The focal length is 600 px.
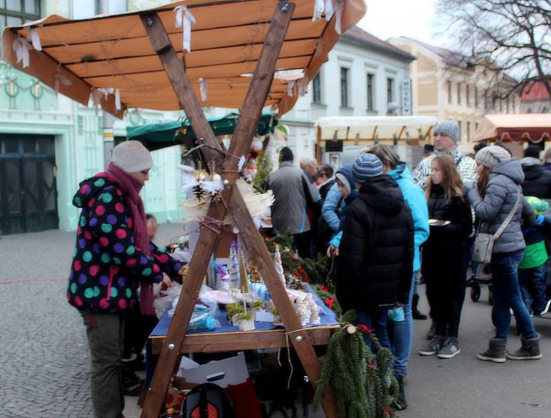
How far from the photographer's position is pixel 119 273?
139 inches

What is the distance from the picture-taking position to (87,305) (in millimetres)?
3422

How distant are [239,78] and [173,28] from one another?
2.15 metres

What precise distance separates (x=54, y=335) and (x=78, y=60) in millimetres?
3149

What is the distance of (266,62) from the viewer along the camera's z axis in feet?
10.3

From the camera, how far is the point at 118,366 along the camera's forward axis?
3.56 m

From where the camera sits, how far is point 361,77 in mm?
31609

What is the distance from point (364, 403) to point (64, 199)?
14.9 metres

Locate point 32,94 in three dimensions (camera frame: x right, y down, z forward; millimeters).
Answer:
(-6243, -2940, 15445)

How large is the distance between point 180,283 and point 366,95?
94.7 feet

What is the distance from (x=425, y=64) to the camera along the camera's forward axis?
43.9 meters

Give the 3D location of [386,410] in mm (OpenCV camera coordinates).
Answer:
(616, 1123, 3357)

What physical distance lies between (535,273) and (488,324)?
0.83 metres

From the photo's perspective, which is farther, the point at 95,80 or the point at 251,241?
the point at 95,80

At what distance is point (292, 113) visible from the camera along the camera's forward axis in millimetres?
25641

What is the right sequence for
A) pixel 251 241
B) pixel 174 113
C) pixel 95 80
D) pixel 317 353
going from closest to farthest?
1. pixel 251 241
2. pixel 317 353
3. pixel 95 80
4. pixel 174 113

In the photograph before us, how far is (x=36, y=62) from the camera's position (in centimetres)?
401

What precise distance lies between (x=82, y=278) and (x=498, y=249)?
10.9 feet

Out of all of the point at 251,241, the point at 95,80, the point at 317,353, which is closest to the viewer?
the point at 251,241

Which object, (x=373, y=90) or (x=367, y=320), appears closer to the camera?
(x=367, y=320)

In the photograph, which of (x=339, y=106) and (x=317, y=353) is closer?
(x=317, y=353)

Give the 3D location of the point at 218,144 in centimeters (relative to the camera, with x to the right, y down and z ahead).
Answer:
(-30, -34, 319)

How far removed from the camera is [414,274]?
496 centimetres
